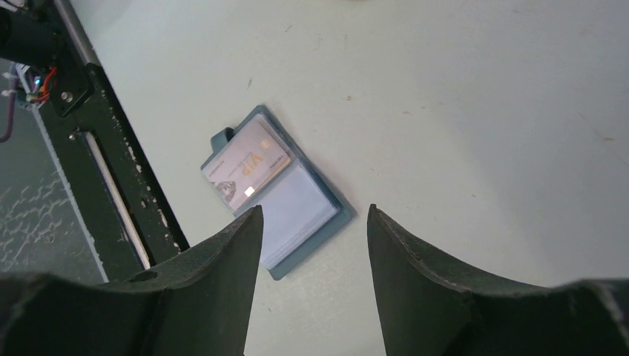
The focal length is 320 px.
**Pixel 404,270 or pixel 563,156: which one is nearer the camera?**
Pixel 404,270 is closest.

**checking depth order, pixel 283,214 or pixel 37,159 nearer the camera?**
Looks like pixel 283,214.

**Check: pixel 268,21 nearer than 7.1in to camera? (yes/no)**
no

**Pixel 469,162 — depth?**
Looks like 11.0in.

